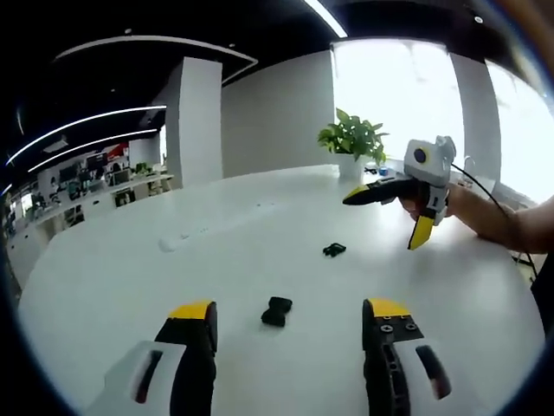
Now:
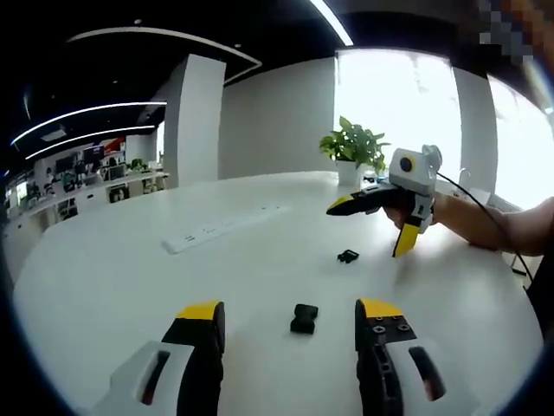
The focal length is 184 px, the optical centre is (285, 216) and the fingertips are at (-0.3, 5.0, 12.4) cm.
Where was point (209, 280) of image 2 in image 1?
[202, 278]
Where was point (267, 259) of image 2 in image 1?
[259, 256]
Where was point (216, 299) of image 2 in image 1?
[209, 299]
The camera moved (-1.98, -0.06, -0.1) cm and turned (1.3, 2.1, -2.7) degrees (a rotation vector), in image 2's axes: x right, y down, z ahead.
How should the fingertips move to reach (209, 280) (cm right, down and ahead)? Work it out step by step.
Same point in image 1: (202, 278)
Lens distortion: too large to triangulate
Depth by eye ≈ 17.2 cm
Right of the camera ≈ -8.0 cm
Down from the camera ≈ 6.6 cm
Offset = (right, down, depth) - fingertips = (-8.0, 6.6, 17.2) - (-0.3, 5.0, 12.4) = (-7.7, 1.6, 4.8) cm
Would closing now pinch that exact spot? no
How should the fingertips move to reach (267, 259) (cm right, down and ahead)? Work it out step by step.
Same point in image 1: (259, 256)
Lens distortion: small
Without the rotation = (259, 256) rotated by (-1.3, -2.1, 2.7) degrees = (250, 259)
Shift in x = 250 - 267 = -17 px
Pixels from centre = 250 - 285 = -35 px
Depth = (focal length · move right - pixels from centre · move ahead) / shift = (184 · (-1.98) - (-35) · (-0.1)) / (-17) = (-364.32 - 3.5) / (-17) = -367.82 / (-17) = 21.6 cm
Right of the camera = (x - centre x) · depth / focal length = (267 - 285) · 21.6 / 184 = -2.1 cm
Down from the camera = (y - centre y) · depth / focal length = (259 - 216) · 21.6 / 184 = 5.0 cm
Offset = (right, down, depth) - fingertips = (-2.1, 5.0, 21.6) - (-0.3, 5.0, 12.4) = (-1.8, 0.0, 9.2) cm
Would closing now pinch that exact spot? no
